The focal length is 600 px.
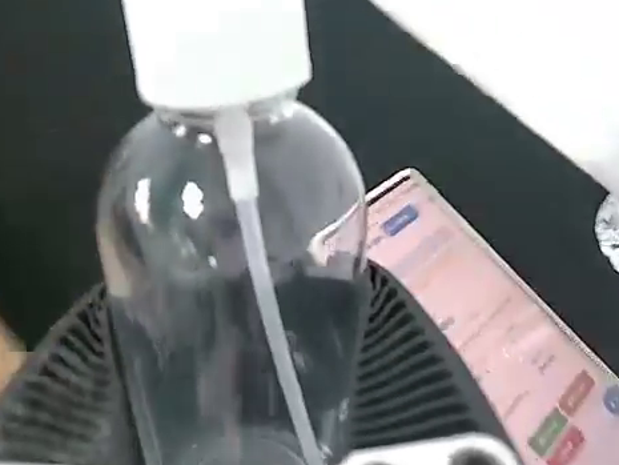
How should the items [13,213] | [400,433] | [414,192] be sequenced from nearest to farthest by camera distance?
[400,433], [13,213], [414,192]

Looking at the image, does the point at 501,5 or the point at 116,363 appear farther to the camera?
the point at 501,5

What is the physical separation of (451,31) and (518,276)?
17.3 cm

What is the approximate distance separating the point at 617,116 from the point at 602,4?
0.068 meters

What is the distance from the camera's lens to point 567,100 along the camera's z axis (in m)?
0.379

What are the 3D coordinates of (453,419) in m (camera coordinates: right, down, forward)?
(0.021, 0.027, 0.092)

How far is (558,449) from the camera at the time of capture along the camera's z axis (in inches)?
10.41

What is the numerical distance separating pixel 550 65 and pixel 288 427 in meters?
0.333

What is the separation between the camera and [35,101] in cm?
26.9

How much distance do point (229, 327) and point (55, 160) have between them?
0.195 meters

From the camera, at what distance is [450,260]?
29.4 cm

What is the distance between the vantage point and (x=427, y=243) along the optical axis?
295mm

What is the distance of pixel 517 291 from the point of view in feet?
0.982

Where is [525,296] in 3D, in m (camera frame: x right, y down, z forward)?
(0.104, 0.030, 0.300)

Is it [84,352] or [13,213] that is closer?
[84,352]

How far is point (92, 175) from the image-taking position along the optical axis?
0.853ft

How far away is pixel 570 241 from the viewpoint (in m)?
0.336

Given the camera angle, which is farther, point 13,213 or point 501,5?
point 501,5

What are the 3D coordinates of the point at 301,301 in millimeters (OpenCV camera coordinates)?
(-1, 11, 98)

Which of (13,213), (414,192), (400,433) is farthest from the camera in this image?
(414,192)

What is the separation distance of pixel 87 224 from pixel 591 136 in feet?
1.004

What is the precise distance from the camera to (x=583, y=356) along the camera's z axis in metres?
0.294

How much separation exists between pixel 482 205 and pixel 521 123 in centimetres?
8.0
